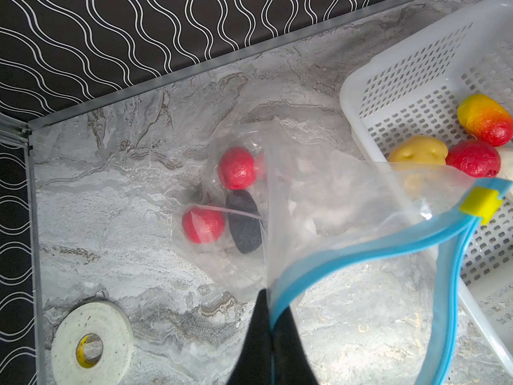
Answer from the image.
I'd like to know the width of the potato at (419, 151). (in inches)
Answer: 1.6
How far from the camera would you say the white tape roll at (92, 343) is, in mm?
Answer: 322
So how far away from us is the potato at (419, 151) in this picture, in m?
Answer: 0.290
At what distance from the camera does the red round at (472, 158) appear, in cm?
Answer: 28.2
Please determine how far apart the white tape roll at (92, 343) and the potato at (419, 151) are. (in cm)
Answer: 53.9
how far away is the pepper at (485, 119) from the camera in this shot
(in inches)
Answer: 11.9
